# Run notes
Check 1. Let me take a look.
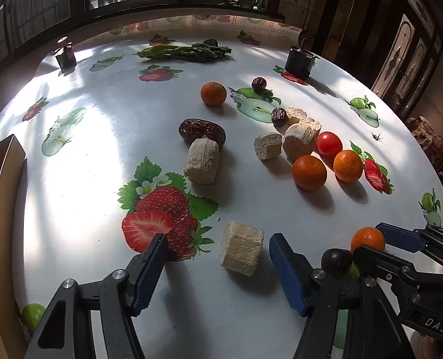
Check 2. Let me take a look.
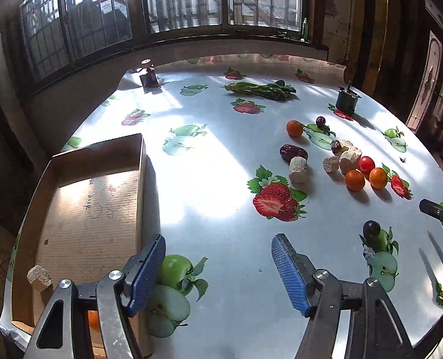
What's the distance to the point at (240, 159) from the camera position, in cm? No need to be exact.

Roughly 28 centimetres.

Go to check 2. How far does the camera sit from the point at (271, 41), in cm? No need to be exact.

Roughly 101 centimetres.

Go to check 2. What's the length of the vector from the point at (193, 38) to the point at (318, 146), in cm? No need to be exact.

Roughly 116 centimetres.

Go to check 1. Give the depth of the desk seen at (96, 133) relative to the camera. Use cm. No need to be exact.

Roughly 18 centimetres.

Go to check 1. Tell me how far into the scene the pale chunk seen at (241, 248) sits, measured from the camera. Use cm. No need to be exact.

Roughly 10 centimetres.

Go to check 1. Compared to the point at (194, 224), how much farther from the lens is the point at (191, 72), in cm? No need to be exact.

Roughly 15 centimetres.

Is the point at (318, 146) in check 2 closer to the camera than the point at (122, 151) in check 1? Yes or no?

No.

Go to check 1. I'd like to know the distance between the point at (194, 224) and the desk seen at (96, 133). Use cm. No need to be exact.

Roughly 16 centimetres.

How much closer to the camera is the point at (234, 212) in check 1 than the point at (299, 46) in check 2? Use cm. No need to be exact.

87 centimetres.

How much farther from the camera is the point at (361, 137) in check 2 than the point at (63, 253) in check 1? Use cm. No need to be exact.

23 centimetres.

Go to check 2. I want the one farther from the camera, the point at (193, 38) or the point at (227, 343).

The point at (193, 38).

